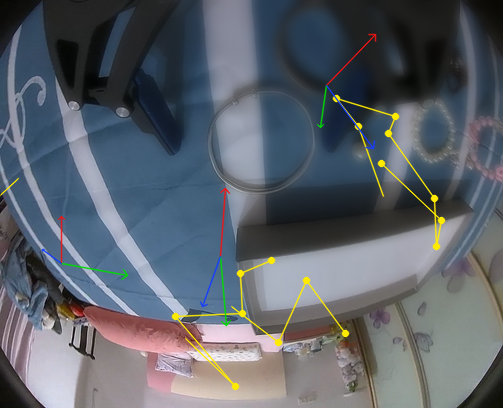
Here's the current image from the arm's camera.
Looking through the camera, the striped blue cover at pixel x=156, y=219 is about 15.0 cm away.
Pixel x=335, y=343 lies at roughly 151.1 cm from the camera.
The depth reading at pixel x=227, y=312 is 26.5 cm.
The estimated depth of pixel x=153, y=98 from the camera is 7.2 cm.
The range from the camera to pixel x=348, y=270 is 21.1 cm.
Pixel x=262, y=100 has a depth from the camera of 10.2 cm.
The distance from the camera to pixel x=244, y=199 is 14.3 cm.
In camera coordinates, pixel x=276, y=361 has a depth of 144.0 cm.
